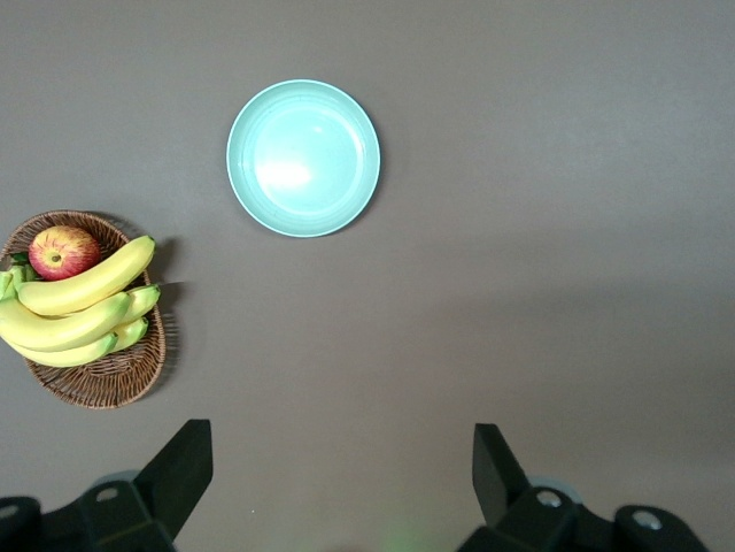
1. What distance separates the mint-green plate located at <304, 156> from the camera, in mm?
592
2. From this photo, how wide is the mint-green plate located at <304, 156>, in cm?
20.0
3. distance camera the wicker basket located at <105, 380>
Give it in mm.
641
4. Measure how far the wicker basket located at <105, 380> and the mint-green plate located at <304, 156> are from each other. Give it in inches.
17.0
